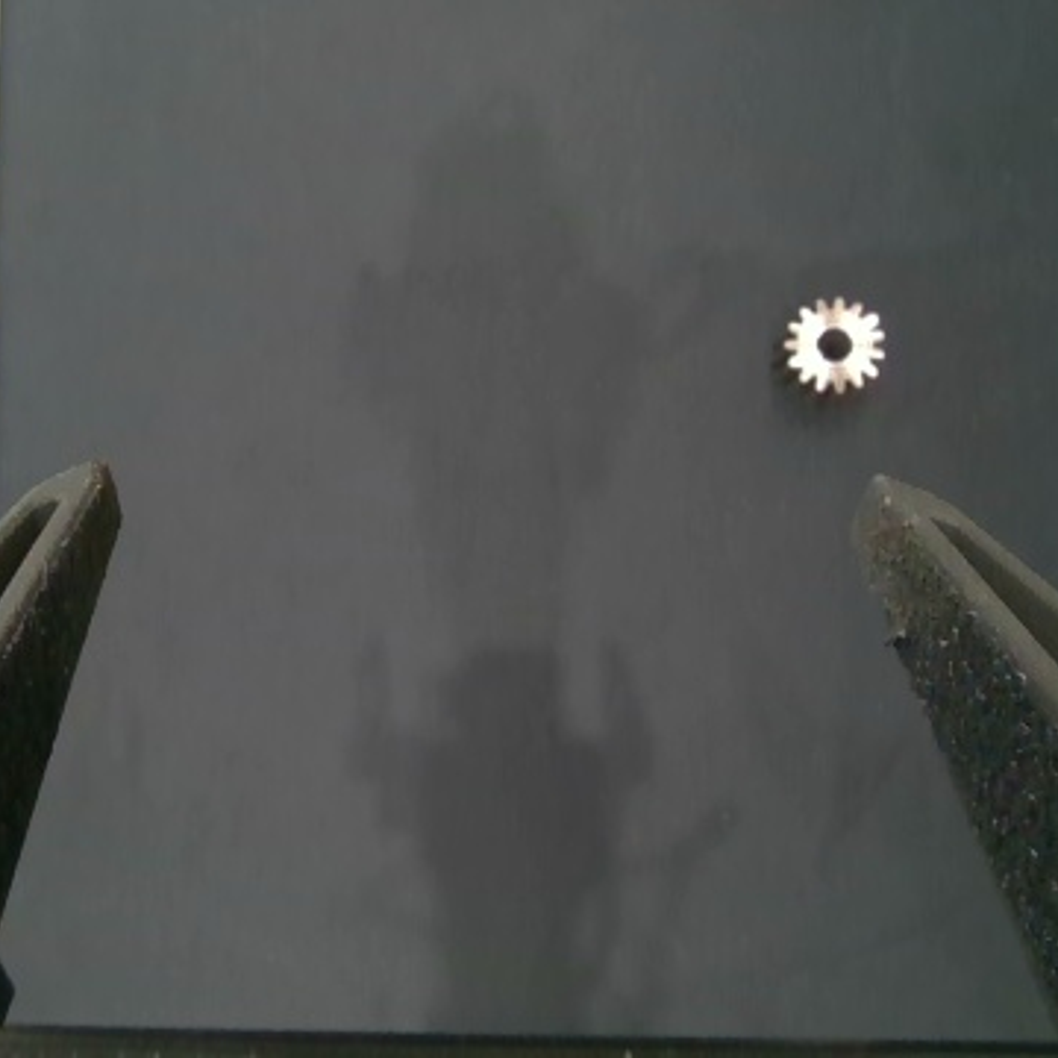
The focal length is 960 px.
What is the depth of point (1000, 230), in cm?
43.0
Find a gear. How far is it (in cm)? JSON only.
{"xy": [836, 354], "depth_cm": 42.0}
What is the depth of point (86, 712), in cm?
45.4
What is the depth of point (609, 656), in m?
0.431
